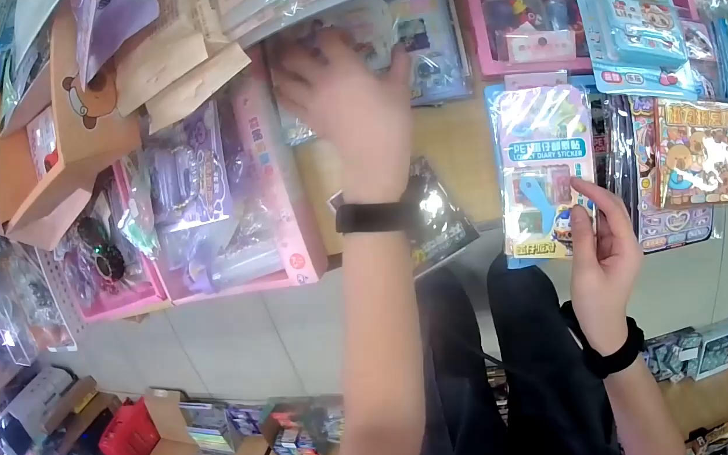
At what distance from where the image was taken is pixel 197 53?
0.575ft

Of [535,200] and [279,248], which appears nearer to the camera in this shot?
[535,200]

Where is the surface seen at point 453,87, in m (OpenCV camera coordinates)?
(0.075, -0.127, 0.296)

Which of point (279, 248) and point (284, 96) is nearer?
point (284, 96)

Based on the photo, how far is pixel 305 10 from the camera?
182 millimetres

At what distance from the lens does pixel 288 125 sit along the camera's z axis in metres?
0.332

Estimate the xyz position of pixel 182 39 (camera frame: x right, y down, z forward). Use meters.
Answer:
(-0.110, -0.111, 0.169)

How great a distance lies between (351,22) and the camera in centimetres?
29.1

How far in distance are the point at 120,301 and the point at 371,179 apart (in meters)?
0.475

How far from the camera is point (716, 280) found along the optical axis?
926 mm

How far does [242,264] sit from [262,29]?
24.1 cm

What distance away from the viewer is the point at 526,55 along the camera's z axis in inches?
9.61

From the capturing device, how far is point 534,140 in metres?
0.262

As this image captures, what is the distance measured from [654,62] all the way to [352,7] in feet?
0.879

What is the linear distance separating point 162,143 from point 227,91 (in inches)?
4.21

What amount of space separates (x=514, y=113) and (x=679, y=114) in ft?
0.492

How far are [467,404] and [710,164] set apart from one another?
19.18 inches

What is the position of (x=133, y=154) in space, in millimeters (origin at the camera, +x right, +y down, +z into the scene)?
(-290, -95, 371)

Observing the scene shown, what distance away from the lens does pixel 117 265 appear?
1.371 ft

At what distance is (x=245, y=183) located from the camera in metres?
0.328
